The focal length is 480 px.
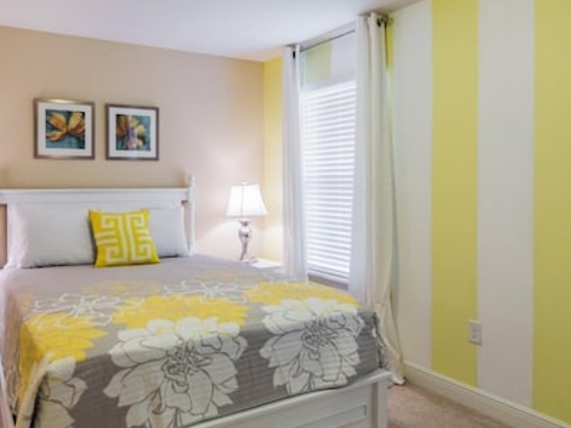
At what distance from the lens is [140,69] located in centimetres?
372

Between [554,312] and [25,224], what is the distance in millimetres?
3074

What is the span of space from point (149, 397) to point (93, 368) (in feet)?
0.75

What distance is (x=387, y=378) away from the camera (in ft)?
7.57

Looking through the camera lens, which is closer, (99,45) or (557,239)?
(557,239)

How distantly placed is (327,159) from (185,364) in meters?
2.43

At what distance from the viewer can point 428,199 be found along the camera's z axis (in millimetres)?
3092

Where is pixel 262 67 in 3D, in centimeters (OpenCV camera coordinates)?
(-22, -138, 444)

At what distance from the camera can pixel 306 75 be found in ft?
13.0

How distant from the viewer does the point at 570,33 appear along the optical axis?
2408 mm

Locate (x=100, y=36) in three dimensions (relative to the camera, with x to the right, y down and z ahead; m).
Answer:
(-1.41, -1.35, 3.44)

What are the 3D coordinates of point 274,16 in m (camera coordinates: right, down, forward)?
(-0.08, -1.35, 3.20)

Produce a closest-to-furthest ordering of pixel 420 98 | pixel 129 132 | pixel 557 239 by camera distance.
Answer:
pixel 557 239 < pixel 420 98 < pixel 129 132

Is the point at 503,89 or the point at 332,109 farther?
the point at 332,109

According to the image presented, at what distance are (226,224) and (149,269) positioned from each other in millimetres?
1428

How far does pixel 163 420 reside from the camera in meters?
1.67

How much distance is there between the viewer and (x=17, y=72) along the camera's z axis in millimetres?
3185

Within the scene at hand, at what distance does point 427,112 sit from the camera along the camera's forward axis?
306cm

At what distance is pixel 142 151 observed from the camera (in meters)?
3.76

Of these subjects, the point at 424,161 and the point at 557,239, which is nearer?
the point at 557,239

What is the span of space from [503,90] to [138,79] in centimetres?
260

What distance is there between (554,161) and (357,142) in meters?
1.20

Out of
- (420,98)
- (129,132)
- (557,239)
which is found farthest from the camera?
(129,132)
